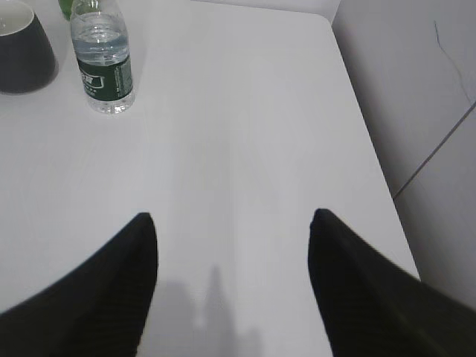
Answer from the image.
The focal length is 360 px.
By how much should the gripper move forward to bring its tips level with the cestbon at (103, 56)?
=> Around 29.0 cm
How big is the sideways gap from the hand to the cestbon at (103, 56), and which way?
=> 13.0 cm left
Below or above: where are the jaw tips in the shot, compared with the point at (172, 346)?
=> Above
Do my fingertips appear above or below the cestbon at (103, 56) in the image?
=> Below
